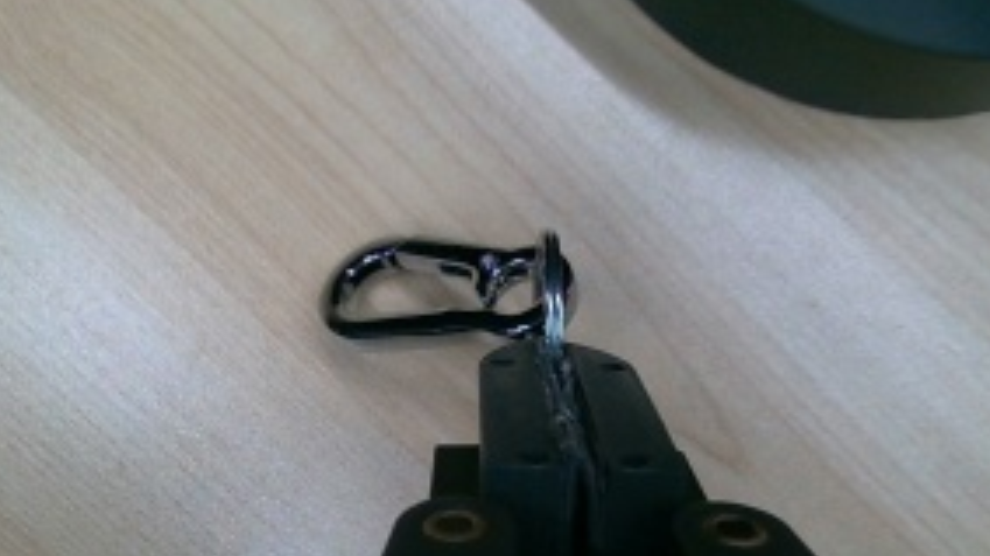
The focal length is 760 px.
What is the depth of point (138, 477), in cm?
14.5
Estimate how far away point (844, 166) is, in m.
0.15
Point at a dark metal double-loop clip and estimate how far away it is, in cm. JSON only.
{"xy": [491, 267], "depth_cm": 14.5}
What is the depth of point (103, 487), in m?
0.14
